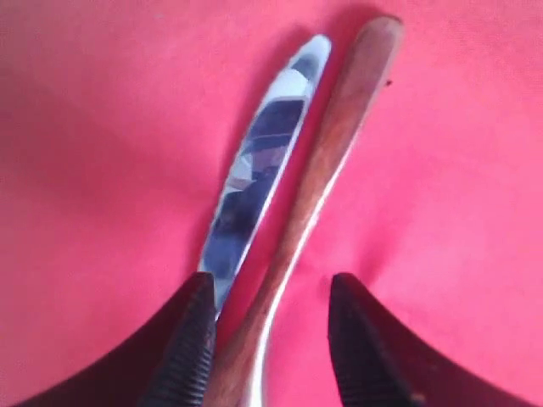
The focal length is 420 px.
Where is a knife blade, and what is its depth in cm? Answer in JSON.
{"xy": [263, 161], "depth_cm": 14.1}
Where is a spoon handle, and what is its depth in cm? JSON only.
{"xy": [331, 144], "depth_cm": 13.9}
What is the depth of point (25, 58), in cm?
14.0
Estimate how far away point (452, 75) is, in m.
0.135
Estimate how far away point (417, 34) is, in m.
0.134
